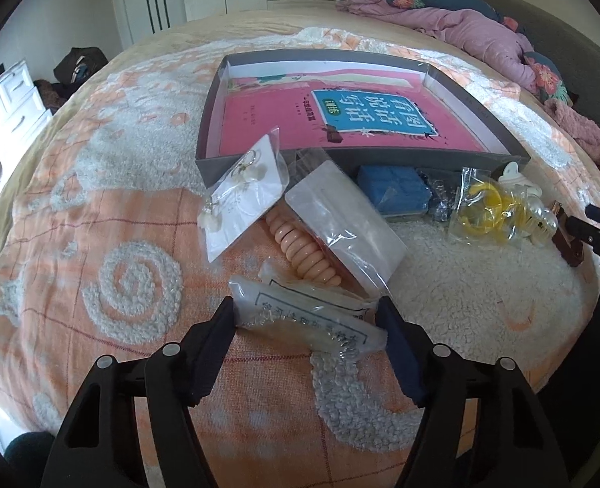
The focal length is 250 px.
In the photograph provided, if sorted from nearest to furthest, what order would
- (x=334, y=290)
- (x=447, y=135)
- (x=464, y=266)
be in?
(x=334, y=290)
(x=464, y=266)
(x=447, y=135)

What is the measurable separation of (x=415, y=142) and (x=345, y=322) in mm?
190

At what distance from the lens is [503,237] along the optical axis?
5.59 inches

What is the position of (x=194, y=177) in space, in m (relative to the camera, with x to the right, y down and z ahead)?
(-0.081, -0.051, 0.172)

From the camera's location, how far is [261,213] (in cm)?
10.6

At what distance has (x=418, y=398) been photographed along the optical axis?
61 millimetres

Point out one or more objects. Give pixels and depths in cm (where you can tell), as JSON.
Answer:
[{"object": "bagged earring card", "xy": [242, 198], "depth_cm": 11.3}, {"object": "frosted pouch", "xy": [346, 222], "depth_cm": 11.9}, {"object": "blue box", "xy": [394, 190], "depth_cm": 13.3}, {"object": "clear labelled packet", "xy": [322, 322]}, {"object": "grey tray", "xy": [365, 157], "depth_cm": 14.1}, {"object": "peach coil hair tie", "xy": [302, 250]}]

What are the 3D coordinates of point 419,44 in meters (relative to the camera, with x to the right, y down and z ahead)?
(0.399, -0.671, 0.550)

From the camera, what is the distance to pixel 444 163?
0.493 feet

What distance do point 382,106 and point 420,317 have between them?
0.220m

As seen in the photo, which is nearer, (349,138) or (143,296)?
(143,296)

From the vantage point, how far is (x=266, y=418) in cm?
9.4

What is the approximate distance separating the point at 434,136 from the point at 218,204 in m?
0.221

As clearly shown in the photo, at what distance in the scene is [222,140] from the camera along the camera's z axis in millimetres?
192

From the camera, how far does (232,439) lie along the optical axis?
3.49 inches

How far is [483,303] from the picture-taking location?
0.119 metres

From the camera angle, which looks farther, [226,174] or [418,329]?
[226,174]

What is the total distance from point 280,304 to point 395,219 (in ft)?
0.302
